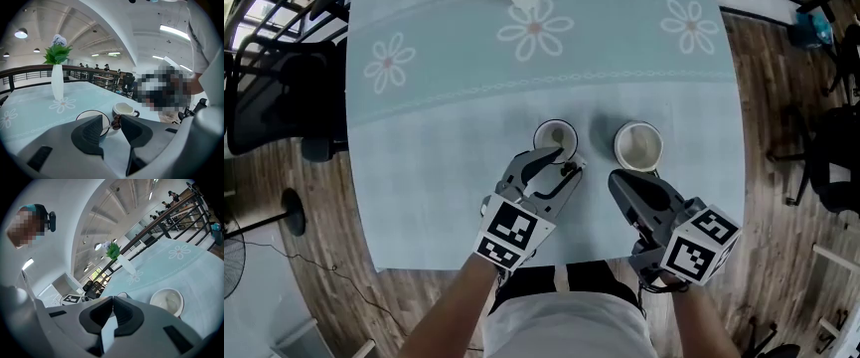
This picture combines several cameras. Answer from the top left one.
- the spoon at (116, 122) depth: 94 millimeters
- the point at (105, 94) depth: 512 millimeters
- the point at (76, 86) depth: 555 millimeters
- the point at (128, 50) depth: 2056 millimeters
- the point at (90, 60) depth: 5589 millimeters
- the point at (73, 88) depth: 461 millimeters
